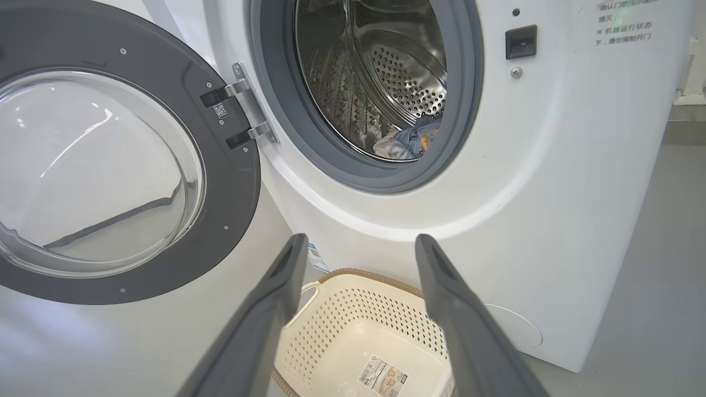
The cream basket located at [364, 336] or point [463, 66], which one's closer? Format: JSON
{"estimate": "point [463, 66]"}

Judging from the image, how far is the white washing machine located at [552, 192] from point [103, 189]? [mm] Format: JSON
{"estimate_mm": 495}

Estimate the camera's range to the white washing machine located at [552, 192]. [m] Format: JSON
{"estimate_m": 0.227}

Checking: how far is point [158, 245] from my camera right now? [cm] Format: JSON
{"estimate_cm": 37.9}

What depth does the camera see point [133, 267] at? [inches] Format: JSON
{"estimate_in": 14.3}

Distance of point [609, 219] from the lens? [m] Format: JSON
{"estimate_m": 0.211}

